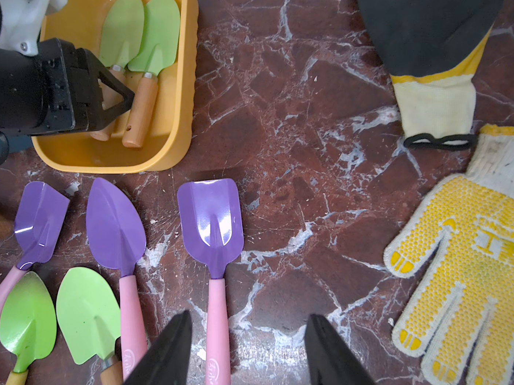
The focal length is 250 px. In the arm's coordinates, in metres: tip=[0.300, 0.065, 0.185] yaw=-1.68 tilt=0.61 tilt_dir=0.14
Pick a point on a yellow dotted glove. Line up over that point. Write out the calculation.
Yellow dotted glove: at (483, 285)
Going straight down, the gripper lands at: (276, 255)
Error right in the image ~ 0.194 m
Error up in the image ~ -0.019 m
Image right, in the arm's axes = (cos(yaw), sin(yaw)) = (cos(-1.68), sin(-1.68)) = (-0.109, -0.994)
Image up, in the arm's axes = (-sin(yaw), cos(yaw)) = (0.994, -0.109)
Move = error right * image right + error up * image up = 0.194 * (-0.109, -0.994) + (-0.019) * (0.994, -0.109) = (-0.040, -0.191) m
New position = tip + move = (0.300, 0.065) + (-0.040, -0.191) = (0.260, -0.126) m
Distance to move = sqrt((-0.040)**2 + (-0.191)**2) = 0.195 m
Already lined up (within 0.02 m)? 0.195 >= 0.02, so no
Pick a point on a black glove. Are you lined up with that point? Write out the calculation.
Black glove: at (432, 18)
Going straight down, the gripper lands at: (276, 255)
Error right in the image ~ 0.158 m
Error up in the image ~ 0.224 m
Image right, in the arm's axes = (cos(yaw), sin(yaw)) = (cos(-1.68), sin(-1.68)) = (-0.109, -0.994)
Image up, in the arm's axes = (-sin(yaw), cos(yaw)) = (0.994, -0.109)
Move = error right * image right + error up * image up = 0.158 * (-0.109, -0.994) + 0.224 * (0.994, -0.109) = (0.205, -0.181) m
New position = tip + move = (0.300, 0.065) + (0.205, -0.181) = (0.505, -0.116) m
Distance to move = sqrt(0.205**2 + (-0.181)**2) = 0.273 m
Lined up (within 0.02 m)? 0.273 >= 0.02, so no
